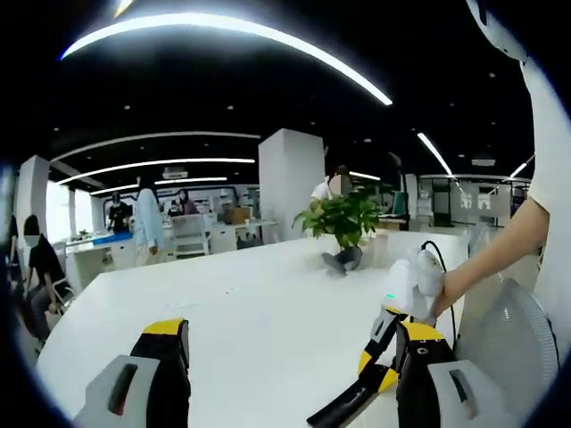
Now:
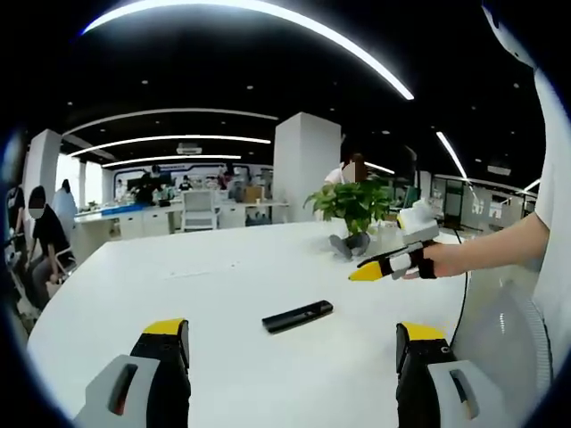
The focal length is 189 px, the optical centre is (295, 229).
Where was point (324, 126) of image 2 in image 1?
[306, 140]
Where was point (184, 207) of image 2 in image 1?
[174, 233]
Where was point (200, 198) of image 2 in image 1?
[189, 222]
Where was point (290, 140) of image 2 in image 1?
[274, 157]
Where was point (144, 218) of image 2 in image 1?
[135, 245]
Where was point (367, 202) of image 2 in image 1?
[355, 216]
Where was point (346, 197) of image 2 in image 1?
[334, 213]
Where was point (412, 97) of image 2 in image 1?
[391, 102]
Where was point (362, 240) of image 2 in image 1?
[355, 254]
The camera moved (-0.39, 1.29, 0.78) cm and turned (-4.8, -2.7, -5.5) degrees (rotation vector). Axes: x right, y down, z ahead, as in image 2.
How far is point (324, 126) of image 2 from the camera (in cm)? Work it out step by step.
Same point in image 1: (306, 140)
Lens distortion: too large to triangulate
Estimated depth ≈ 310.5 cm
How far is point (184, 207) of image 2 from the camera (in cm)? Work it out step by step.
Same point in image 1: (174, 233)
Lens distortion: too large to triangulate
Estimated depth ≈ 210.2 cm
